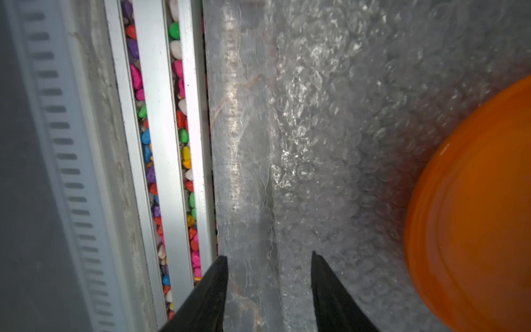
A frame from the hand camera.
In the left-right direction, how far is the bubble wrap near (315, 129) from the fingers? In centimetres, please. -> Right 3.0 cm.
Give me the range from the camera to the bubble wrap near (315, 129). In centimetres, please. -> Approximately 11.1 cm.
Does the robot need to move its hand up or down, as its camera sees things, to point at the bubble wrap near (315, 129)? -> Up.
